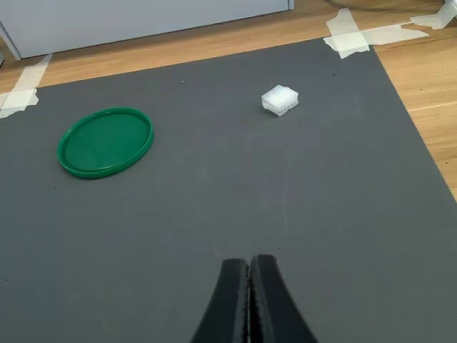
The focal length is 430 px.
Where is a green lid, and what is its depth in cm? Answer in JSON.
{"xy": [106, 141], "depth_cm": 40.7}
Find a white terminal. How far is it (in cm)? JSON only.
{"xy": [280, 99], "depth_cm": 38.7}
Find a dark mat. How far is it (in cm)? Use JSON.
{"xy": [214, 207], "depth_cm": 33.1}
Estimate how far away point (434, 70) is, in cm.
39.8
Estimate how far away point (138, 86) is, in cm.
46.2
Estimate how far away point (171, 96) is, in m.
0.439
